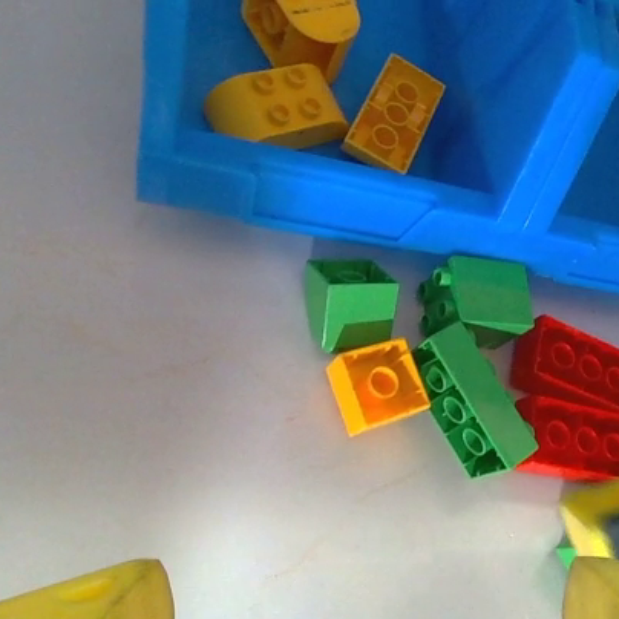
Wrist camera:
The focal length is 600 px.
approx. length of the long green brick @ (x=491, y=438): 6.3 cm
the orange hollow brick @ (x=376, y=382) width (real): 3.6 cm
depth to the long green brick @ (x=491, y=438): 24.6 cm
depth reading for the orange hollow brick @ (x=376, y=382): 24.9 cm
